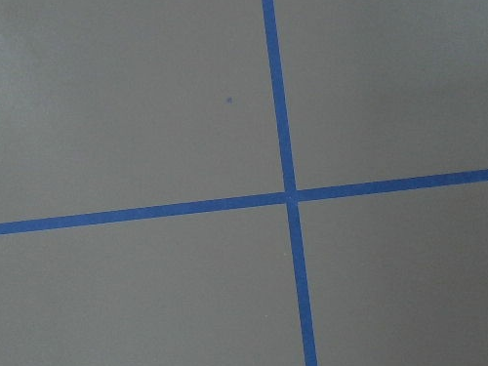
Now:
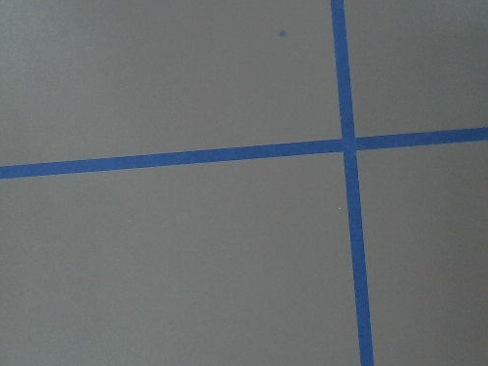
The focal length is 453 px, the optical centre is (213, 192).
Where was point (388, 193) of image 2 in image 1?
[328, 239]
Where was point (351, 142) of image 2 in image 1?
[293, 194]
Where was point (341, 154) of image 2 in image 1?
[284, 206]
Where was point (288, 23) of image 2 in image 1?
[233, 91]
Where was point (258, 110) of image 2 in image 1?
[209, 169]
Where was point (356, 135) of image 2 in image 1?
[297, 188]
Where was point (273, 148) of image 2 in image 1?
[224, 202]
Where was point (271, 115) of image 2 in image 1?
[222, 173]
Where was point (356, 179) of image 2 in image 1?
[299, 227]
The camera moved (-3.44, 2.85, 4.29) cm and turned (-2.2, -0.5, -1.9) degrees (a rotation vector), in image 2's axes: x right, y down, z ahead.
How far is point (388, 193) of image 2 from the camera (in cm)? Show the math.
In image 1: (328, 239)
Lens distortion: small
With the camera's turn undone = (328, 239) rotated by (2.2, 0.5, 1.9) degrees = (330, 225)
Shift in x = 330 - 388 = -58 px
Pixels from centre = 330 - 213 = 117 px
Depth = (focal length × move right - pixels from centre × move ahead) / shift = (453 × (-3.44) - 117 × 4.29) / (-58) = (-1558.32 - 501.93) / (-58) = -2060.25 / (-58) = 35.5 cm
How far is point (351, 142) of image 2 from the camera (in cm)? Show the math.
In image 1: (293, 194)
Lens distortion: small
With the camera's turn undone = (293, 194) rotated by (2.2, 0.5, 1.9) degrees = (297, 179)
Shift in x = 297 - 351 = -54 px
Pixels from centre = 297 - 213 = 84 px
Depth = (focal length × move right - pixels from centre × move ahead) / shift = (453 × (-3.44) - 84 × 4.29) / (-54) = (-1558.32 - 360.36) / (-54) = -1918.68 / (-54) = 35.5 cm
